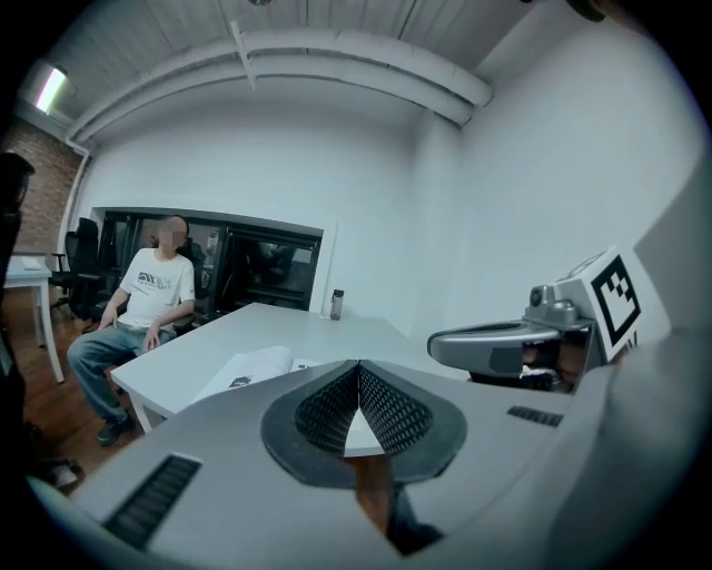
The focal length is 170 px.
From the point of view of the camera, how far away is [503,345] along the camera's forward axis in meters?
0.091

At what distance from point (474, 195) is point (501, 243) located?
39.2 cm

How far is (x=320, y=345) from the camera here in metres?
0.643

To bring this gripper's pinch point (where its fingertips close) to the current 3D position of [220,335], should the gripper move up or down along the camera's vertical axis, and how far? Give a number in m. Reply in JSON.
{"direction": "down", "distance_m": 0.149}

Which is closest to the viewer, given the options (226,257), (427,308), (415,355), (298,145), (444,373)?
(444,373)

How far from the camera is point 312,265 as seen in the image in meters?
1.428

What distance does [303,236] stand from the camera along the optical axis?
4.607 feet

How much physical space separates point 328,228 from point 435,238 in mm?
733

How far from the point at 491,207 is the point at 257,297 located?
1.913m

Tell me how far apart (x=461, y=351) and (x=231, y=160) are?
1.776 meters

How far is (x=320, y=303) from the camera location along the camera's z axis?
118.2 centimetres

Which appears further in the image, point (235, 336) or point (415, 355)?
point (415, 355)

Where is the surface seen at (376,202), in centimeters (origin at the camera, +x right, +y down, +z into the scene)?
(16.2, -63.2, 125.8)

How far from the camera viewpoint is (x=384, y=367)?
96 millimetres

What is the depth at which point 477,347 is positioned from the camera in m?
0.104

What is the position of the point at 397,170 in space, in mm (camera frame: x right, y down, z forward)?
(360, -961, 1286)

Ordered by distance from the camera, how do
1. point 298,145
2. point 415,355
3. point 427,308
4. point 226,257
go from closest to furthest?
point 415,355
point 427,308
point 298,145
point 226,257

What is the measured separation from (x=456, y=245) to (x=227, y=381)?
1216 mm

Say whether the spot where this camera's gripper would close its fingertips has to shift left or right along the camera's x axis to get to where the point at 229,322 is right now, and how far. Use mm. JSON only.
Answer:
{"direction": "left", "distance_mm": 583}

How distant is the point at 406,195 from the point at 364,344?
4.032 ft

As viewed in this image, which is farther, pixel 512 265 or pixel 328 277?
pixel 328 277

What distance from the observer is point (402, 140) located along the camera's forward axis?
1.289 m

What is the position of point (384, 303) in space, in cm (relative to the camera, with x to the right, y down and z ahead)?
(21.7, 17.0, 127.8)

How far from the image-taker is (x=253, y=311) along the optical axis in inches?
35.07

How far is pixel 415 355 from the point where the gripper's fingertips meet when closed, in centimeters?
68.0

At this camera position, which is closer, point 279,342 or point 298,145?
point 279,342

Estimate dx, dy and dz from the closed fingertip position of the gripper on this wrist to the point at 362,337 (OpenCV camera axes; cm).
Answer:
(2.1, 22.9, 70.4)
